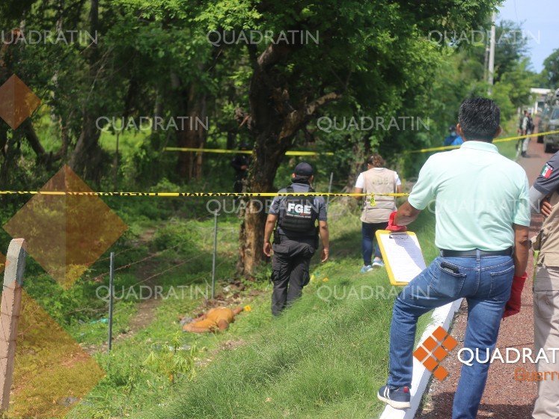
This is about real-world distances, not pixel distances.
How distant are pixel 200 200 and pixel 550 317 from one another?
17.2 metres

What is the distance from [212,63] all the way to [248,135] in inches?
255

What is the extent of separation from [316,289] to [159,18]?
487 centimetres

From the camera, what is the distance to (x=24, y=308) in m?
9.06

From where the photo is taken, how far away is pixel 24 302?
938 centimetres

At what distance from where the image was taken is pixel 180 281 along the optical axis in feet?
42.5

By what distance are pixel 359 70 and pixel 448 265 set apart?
942 centimetres

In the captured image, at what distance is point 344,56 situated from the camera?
39.9 feet

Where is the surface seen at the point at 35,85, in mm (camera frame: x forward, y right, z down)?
(13994, -4588, -2329)

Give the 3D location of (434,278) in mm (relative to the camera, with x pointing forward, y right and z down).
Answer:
(4153, 854, 382)

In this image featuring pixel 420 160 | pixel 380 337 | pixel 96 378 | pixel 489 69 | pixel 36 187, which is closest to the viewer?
pixel 380 337

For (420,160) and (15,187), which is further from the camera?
(420,160)

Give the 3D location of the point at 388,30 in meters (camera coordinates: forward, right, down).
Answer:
(11.69, 1.69, -2.79)

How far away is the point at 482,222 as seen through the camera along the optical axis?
13.3ft

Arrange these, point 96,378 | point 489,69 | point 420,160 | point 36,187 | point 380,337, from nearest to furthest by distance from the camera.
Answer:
point 380,337, point 96,378, point 36,187, point 420,160, point 489,69

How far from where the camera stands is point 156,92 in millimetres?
21862

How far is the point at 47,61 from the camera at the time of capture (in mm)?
14441

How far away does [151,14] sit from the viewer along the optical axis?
1233 cm

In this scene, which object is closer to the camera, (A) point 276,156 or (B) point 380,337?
(B) point 380,337

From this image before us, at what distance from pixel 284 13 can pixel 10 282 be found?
737 cm

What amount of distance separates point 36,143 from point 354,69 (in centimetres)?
659

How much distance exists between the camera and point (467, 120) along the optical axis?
422 centimetres
